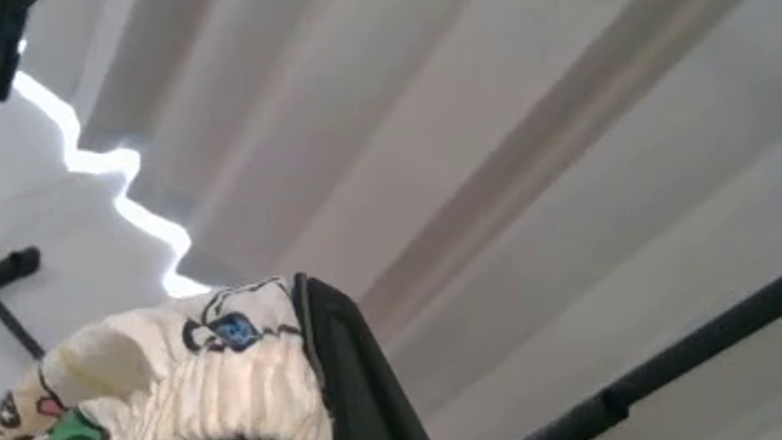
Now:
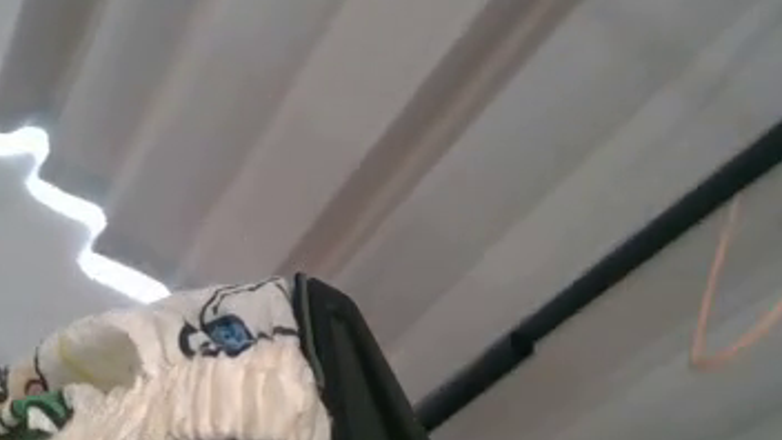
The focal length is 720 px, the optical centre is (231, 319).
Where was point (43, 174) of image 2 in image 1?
[131, 194]
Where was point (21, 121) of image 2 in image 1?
[115, 141]
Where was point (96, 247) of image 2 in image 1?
[180, 268]
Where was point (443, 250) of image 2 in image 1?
[533, 296]
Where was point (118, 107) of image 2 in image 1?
[208, 133]
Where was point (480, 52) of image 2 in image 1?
[586, 92]
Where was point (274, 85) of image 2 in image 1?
[366, 118]
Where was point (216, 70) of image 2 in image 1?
[308, 100]
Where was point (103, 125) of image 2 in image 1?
[192, 150]
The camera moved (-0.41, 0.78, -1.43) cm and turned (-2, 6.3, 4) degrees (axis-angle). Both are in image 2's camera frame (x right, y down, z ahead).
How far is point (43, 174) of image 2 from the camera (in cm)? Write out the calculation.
In image 1: (131, 194)
Lens distortion: small
Without the rotation = (131, 194) rotated by (2, -6.3, -4) degrees = (38, 175)
Parallax in x = 38 - 43 = -5 px, too small to triangulate
Depth ≈ 133.9 cm
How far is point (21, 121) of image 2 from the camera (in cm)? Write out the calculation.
In image 1: (115, 141)
Lens distortion: small
Without the rotation = (115, 141) rotated by (2, -6.3, -4) degrees = (17, 121)
Parallax in x = 17 - 21 = -4 px, too small to triangulate
Depth ≈ 133.6 cm
